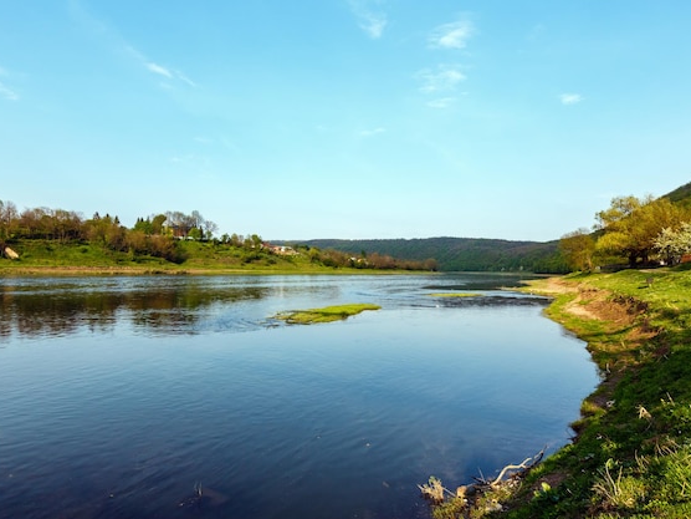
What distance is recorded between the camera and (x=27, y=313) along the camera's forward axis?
54.1m

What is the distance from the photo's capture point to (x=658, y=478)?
9903 mm

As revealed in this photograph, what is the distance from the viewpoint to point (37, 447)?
54.9 feet

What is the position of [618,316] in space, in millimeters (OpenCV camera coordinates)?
(28429, 5994, 47217)

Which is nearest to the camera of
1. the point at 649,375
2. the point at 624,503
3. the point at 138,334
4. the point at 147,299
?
the point at 624,503

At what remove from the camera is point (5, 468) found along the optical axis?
48.9ft

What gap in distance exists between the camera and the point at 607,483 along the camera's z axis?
1031cm

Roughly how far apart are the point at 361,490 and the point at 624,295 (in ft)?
166

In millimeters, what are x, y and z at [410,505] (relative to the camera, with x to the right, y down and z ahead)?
(1904, 7241, 13112)

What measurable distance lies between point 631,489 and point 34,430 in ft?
70.2

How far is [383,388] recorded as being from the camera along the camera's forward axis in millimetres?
26086

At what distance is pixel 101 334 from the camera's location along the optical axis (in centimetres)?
4214

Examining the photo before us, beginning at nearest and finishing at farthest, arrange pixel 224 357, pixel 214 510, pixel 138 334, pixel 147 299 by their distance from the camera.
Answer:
pixel 214 510 → pixel 224 357 → pixel 138 334 → pixel 147 299

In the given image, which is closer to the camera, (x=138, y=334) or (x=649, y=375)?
(x=649, y=375)

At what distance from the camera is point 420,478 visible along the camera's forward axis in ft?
49.2

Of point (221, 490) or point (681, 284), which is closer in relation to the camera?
point (221, 490)

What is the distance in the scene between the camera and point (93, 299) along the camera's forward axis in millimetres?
72994

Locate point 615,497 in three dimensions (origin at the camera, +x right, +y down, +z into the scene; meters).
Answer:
(5.68, 5.00, 9.51)

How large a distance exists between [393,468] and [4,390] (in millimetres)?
21980

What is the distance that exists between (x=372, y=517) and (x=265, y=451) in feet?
18.9

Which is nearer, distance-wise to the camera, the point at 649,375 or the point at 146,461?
the point at 146,461

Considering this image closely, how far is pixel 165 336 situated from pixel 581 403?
34.9 m

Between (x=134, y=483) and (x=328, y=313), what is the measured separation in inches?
1908
